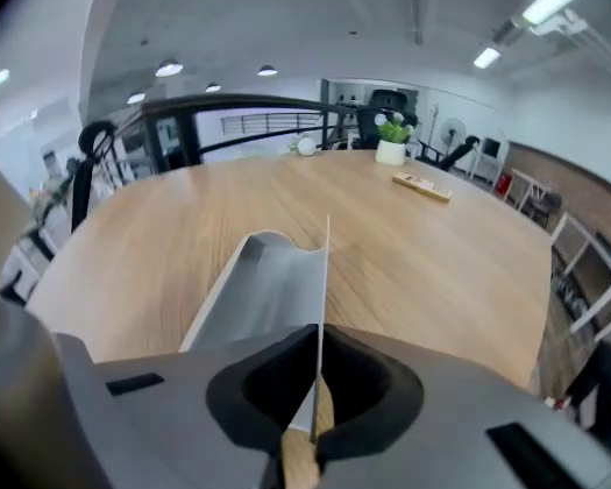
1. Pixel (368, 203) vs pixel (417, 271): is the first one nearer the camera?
No
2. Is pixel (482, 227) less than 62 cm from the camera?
Yes
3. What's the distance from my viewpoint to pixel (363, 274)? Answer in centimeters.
17.6
